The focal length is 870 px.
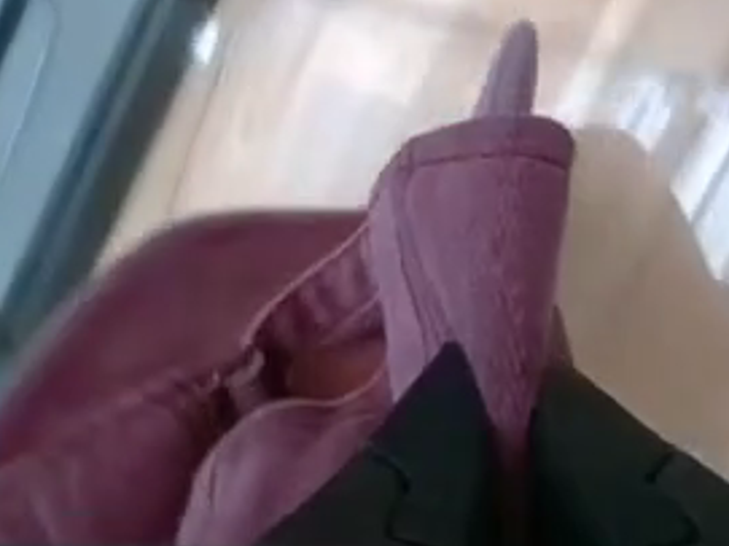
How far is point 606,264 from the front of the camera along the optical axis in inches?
10.20

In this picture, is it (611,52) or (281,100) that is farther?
(281,100)

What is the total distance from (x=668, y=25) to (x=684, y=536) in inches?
8.99

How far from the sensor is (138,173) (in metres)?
0.35

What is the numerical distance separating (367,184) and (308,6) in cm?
7.4

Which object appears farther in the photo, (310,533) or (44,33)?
(44,33)

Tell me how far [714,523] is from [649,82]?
219mm

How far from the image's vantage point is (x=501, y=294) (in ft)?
0.32

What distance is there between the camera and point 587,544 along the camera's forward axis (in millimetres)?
67

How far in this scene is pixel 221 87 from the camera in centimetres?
33.8

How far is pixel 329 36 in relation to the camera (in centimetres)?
31.6

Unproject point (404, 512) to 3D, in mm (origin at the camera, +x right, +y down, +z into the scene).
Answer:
(3, 17, 64)

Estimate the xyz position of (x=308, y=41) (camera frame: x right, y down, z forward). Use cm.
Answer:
(-2.1, -8.6, 32.1)

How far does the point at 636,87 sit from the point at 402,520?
22.5 cm

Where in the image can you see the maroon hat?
(488,213)

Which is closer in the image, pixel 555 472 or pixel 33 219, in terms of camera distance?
pixel 555 472

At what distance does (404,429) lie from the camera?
0.08 meters

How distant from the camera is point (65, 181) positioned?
356 mm
